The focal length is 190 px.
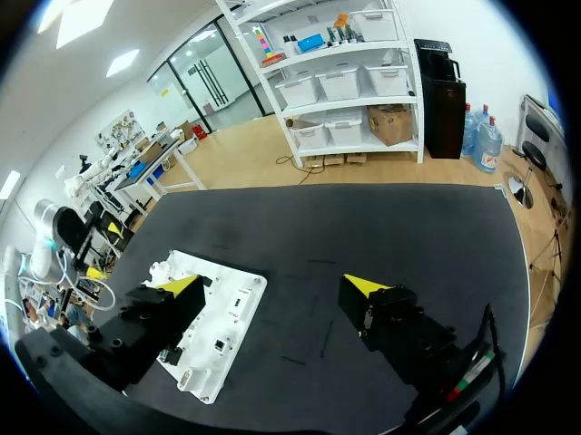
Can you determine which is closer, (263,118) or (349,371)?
(349,371)

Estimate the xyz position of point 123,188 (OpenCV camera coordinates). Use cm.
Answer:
(-174.8, -26.5, 159.1)

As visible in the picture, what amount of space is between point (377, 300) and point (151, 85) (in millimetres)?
4709

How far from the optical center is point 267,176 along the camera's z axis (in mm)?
1819

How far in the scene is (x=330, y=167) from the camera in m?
1.56

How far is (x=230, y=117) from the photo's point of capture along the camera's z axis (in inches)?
126.76

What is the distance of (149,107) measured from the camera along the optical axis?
281.6 cm

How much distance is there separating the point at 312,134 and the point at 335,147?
0.21 meters

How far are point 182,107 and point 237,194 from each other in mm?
3828

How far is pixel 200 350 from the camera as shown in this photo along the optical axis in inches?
9.53

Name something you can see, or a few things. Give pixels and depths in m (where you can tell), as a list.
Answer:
- board (226, 304)
- dark counter (382, 227): 0.282 m

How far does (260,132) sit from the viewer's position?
263.7cm

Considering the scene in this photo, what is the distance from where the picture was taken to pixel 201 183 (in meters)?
1.95

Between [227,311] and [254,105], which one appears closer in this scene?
[227,311]

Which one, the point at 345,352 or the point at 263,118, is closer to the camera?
the point at 345,352

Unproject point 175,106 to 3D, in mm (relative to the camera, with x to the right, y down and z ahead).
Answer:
(-2170, -2205, 3095)

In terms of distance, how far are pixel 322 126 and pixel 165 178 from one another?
114.28 inches

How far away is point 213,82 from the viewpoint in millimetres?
2702
